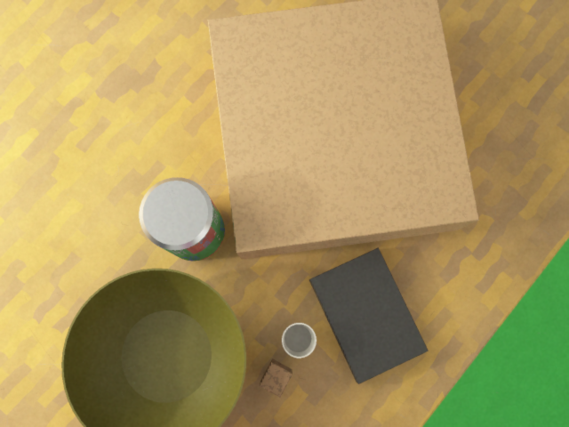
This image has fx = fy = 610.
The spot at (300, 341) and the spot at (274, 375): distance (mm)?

61

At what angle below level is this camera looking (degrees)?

81

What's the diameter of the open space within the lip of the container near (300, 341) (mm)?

31

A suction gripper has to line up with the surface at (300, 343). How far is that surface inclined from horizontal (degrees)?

0

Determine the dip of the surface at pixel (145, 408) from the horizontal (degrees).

41

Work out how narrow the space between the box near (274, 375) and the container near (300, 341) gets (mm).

14

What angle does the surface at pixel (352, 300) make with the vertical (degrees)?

90

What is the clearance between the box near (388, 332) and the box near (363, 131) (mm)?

9

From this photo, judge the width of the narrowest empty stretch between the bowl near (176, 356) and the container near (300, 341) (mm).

37

